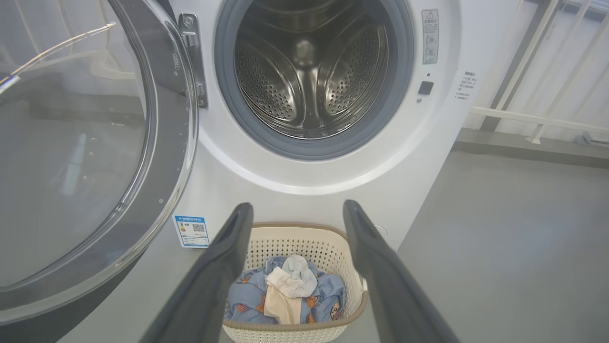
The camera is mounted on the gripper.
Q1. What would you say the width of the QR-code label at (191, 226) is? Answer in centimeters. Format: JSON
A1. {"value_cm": 6.6}

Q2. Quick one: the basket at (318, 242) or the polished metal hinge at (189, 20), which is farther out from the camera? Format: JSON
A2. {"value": "basket"}

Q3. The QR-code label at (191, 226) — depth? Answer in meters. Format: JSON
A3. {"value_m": 0.524}

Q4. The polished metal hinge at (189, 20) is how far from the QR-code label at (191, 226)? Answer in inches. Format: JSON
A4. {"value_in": 15.9}

